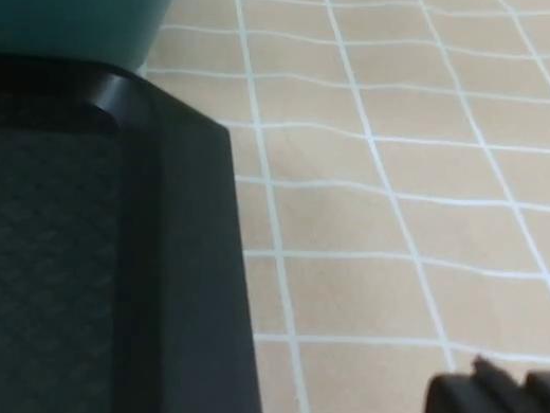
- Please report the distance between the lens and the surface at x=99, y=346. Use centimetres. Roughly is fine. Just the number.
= 29
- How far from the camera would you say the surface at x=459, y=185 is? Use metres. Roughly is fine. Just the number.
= 0.40
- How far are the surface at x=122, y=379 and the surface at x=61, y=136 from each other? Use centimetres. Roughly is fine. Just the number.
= 13
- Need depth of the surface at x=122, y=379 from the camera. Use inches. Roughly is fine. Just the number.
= 11
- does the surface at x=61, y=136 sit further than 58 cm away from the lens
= no
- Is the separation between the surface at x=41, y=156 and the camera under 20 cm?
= no
